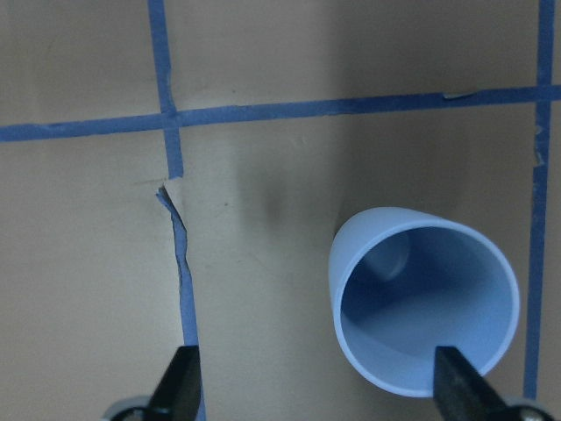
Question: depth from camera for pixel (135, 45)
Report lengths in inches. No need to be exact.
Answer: 10

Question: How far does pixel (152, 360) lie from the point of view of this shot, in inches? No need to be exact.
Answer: 11

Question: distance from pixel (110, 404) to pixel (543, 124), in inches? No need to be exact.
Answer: 14

